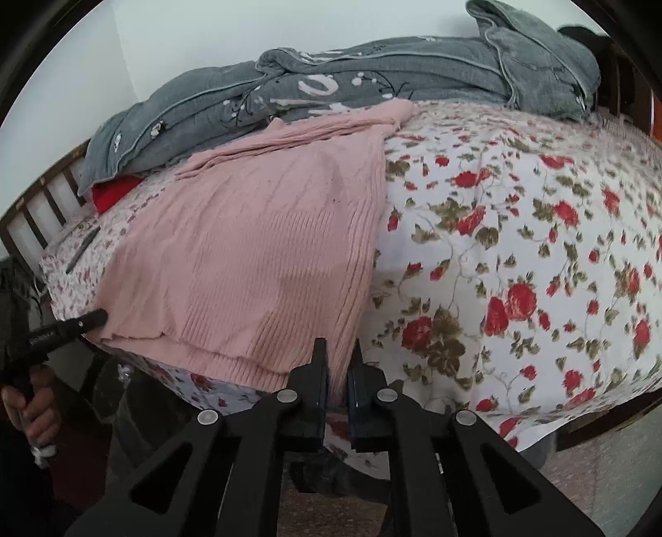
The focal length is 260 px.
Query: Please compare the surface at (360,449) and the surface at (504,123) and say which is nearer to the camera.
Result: the surface at (360,449)
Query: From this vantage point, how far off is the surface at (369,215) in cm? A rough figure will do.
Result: ~14 centimetres
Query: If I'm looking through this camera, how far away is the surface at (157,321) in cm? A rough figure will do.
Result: ~16 centimetres
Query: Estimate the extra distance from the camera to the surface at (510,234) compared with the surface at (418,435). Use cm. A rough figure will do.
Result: ~6 centimetres
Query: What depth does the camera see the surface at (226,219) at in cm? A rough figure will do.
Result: ~19 centimetres
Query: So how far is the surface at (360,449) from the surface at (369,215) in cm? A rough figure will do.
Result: ~12 centimetres
